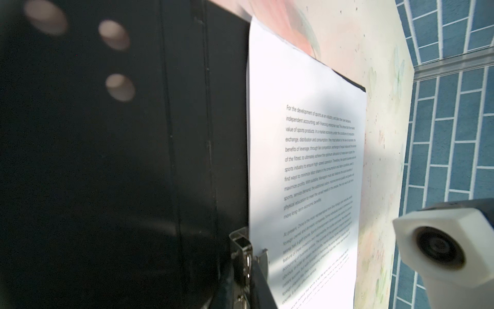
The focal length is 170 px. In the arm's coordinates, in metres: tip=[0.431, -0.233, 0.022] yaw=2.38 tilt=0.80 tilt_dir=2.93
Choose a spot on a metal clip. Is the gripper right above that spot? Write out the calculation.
Metal clip: at (241, 251)
Going straight down, the gripper lands at: (231, 262)
Error right in the image ≈ -0.005 m (as if seen from straight overhead; perspective puts the point's pixel right of the landing spot)
Error up in the image ≈ 0.014 m
Image right, in the arm's axes = (cos(yaw), sin(yaw)) = (cos(2.38), sin(2.38)) = (-0.724, 0.690)
Image up, in the arm's axes = (-sin(yaw), cos(yaw)) = (-0.690, -0.724)
Move = error right · image right + error up · image up = -0.005 · (-0.724, 0.690) + 0.014 · (-0.690, -0.724) = (-0.006, -0.014) m
New position = tip + move = (0.431, -0.233) + (-0.006, -0.014) = (0.425, -0.247) m
Distance to move = √((-0.006)² + (-0.014)²) = 0.015 m
Lined up (within 0.02 m)? 0.015 < 0.02, so yes
